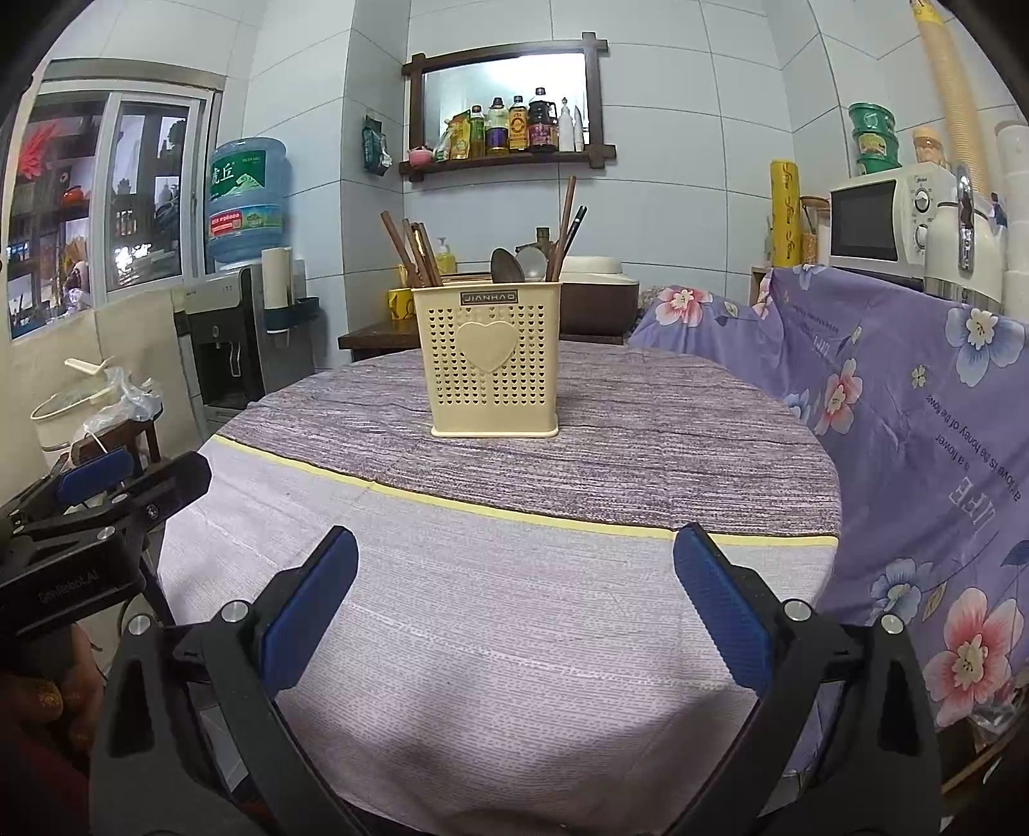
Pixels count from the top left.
| the heart span across | 6 centimeters. |
| less depth (the heart vs the round cloth-covered desk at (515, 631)) | The round cloth-covered desk. |
